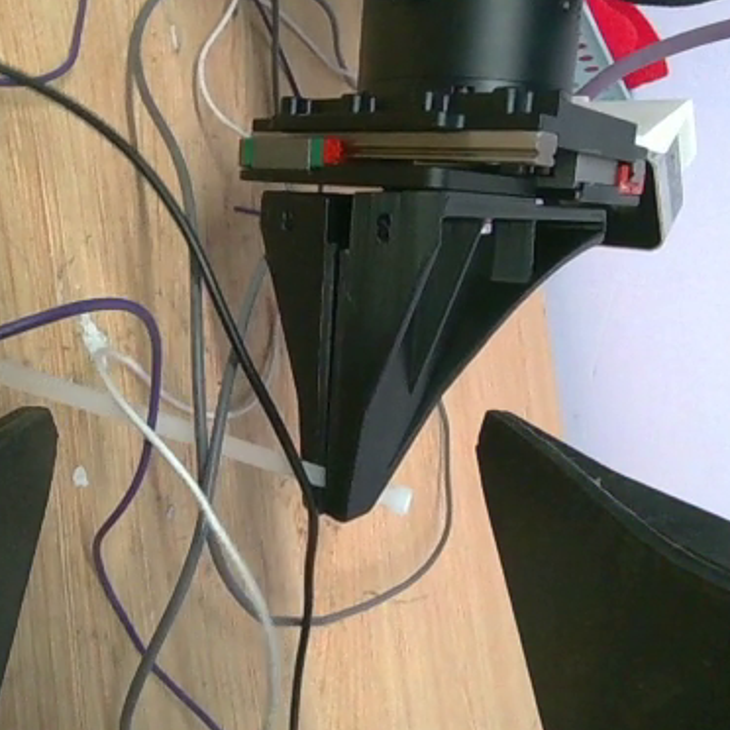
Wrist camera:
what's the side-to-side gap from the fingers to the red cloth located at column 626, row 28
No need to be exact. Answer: Approximately 0.20 meters to the right.
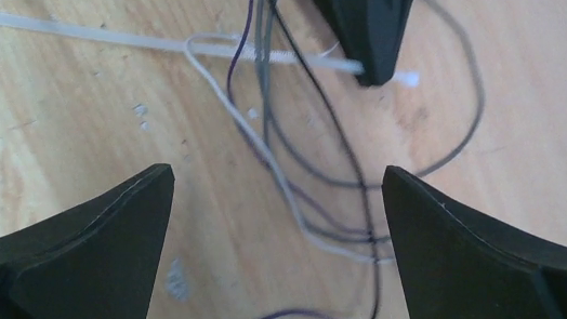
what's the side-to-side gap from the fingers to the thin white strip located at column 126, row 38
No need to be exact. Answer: Approximately 0.07 meters to the left.
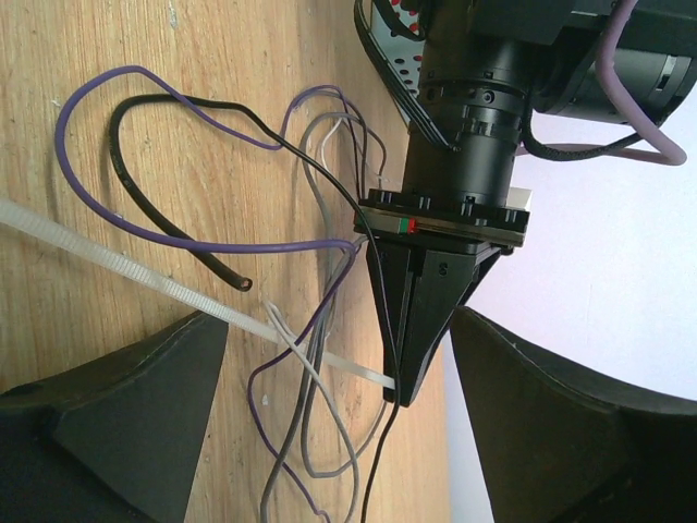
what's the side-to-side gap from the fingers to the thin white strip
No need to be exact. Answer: Approximately 0.07 meters to the left.
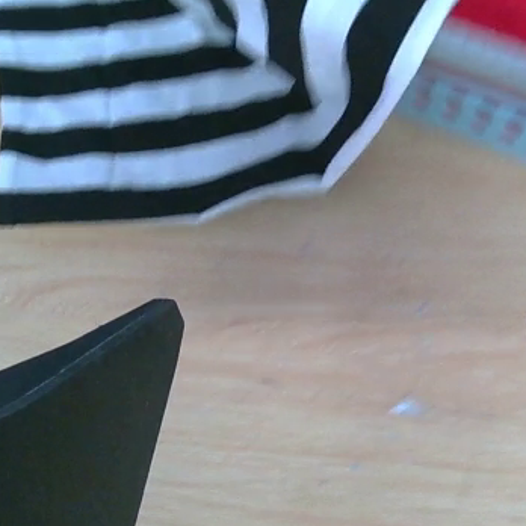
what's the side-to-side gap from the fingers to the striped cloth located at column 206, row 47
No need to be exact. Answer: Approximately 0.07 meters to the left.
